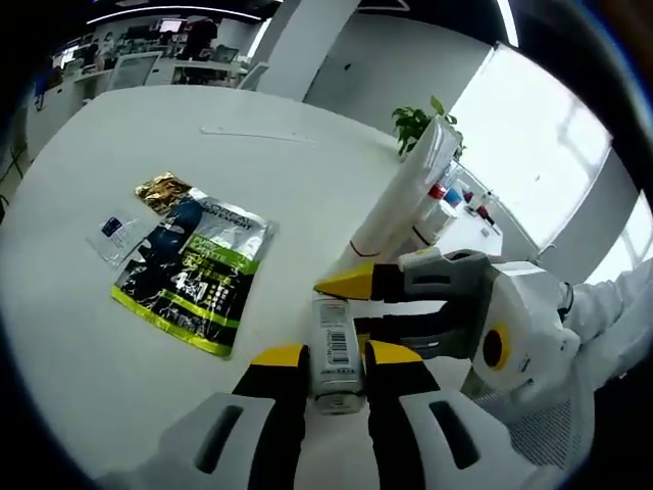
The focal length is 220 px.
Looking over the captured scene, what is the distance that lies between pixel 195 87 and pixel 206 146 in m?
0.605

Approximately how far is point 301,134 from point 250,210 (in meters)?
0.383

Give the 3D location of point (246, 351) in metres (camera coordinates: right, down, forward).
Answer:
(-0.064, 0.080, 0.140)

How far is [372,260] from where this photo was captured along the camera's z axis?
23.6 centimetres

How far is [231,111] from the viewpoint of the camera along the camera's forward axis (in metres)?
0.463

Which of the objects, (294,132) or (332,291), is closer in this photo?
(332,291)

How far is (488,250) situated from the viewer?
0.667 m

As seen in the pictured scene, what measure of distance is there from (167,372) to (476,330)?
22.3cm

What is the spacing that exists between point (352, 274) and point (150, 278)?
0.551ft

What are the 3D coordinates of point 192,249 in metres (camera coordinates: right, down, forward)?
(-0.128, 0.004, 0.170)

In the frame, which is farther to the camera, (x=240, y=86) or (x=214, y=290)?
(x=240, y=86)

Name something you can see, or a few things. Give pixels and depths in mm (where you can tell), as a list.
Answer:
- small clear sachet (117, 230)
- plant (419, 119): 782 mm
- small white bottle (336, 347): 106 mm
- green-and-black sachet (194, 277): 156 mm
- white table (153, 133)
- tall white tube (402, 200): 180 mm

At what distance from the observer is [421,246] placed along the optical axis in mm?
210

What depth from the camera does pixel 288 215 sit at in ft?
0.885

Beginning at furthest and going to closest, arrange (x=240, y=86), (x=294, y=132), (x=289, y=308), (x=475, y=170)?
(x=475, y=170), (x=240, y=86), (x=294, y=132), (x=289, y=308)

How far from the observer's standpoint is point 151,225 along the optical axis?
0.163 meters

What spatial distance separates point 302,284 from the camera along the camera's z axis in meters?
0.209

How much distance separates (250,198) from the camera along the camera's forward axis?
0.260 meters
